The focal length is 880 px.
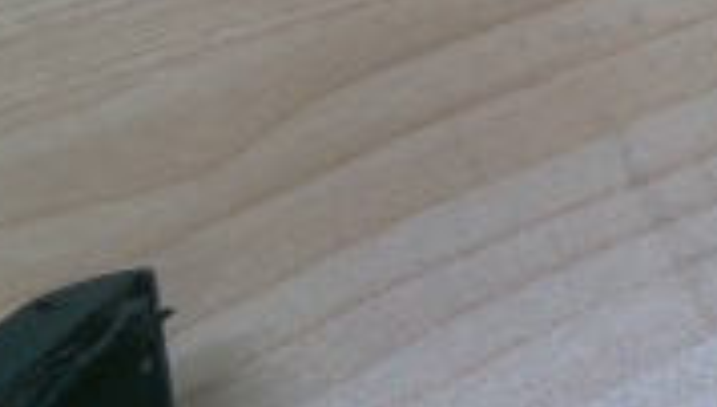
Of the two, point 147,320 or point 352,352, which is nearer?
point 147,320

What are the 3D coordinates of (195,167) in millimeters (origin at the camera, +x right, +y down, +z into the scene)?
(-21, -5, 120)

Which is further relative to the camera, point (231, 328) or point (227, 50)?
point (227, 50)

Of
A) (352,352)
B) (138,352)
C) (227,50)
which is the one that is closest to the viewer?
(138,352)

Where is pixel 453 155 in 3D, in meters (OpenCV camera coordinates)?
(0.013, -0.006, 0.115)

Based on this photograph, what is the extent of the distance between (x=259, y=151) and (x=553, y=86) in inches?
1.59

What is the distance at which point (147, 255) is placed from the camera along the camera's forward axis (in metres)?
0.115

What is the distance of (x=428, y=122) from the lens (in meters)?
0.118

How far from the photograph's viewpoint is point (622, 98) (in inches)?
4.53

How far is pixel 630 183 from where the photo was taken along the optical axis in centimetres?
10.9

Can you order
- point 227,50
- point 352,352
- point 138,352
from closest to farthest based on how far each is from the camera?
point 138,352 < point 352,352 < point 227,50

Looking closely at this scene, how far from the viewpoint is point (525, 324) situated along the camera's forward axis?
102 millimetres

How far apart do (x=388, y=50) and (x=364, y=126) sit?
0.013 m

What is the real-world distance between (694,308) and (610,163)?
0.022 metres

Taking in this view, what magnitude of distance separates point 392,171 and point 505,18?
2.9 centimetres

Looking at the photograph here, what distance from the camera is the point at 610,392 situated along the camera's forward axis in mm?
96

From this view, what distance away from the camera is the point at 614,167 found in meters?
0.110

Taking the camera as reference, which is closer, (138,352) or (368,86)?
(138,352)

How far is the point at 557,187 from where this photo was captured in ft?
0.361

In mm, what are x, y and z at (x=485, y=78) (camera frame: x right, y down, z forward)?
(18, -17, 120)

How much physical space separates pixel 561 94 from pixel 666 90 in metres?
0.014

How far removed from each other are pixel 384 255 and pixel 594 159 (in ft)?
0.098

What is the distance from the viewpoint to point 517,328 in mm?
102
